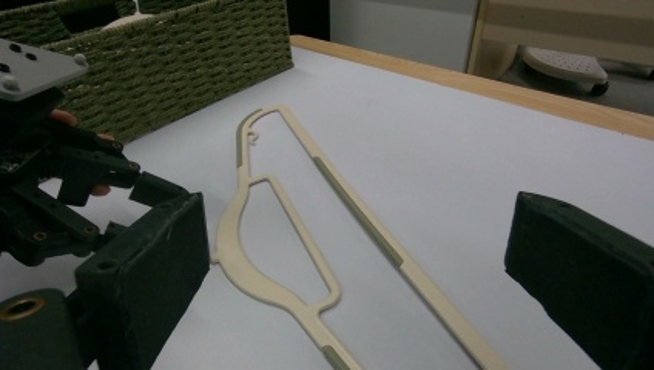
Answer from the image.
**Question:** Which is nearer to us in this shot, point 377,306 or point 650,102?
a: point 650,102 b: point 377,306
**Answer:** b: point 377,306

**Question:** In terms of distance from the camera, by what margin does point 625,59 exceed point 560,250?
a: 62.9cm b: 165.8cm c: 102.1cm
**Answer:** c: 102.1cm

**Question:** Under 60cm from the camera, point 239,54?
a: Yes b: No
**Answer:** a: Yes

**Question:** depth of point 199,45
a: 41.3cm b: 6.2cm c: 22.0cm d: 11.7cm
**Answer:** a: 41.3cm

